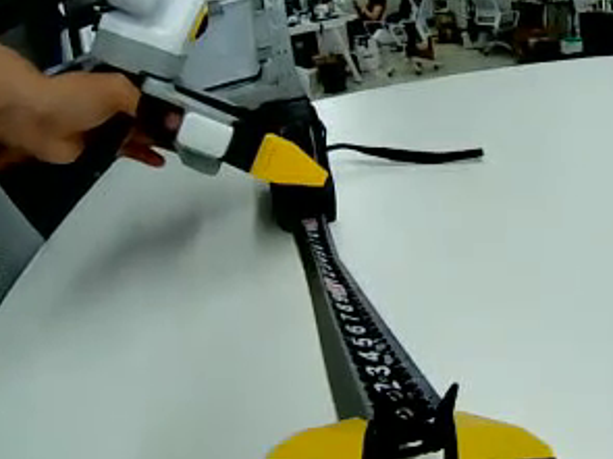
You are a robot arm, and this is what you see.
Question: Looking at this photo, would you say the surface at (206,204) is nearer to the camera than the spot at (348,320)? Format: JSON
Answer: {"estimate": false}

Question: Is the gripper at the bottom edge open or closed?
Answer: The gripper is closed on the end of the tape.

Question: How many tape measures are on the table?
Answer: Just one.

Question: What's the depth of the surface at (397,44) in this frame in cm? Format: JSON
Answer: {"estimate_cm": 442.7}

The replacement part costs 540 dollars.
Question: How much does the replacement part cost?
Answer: The replacement part costs 540 dollars.

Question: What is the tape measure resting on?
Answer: The tape measure is on a white table.

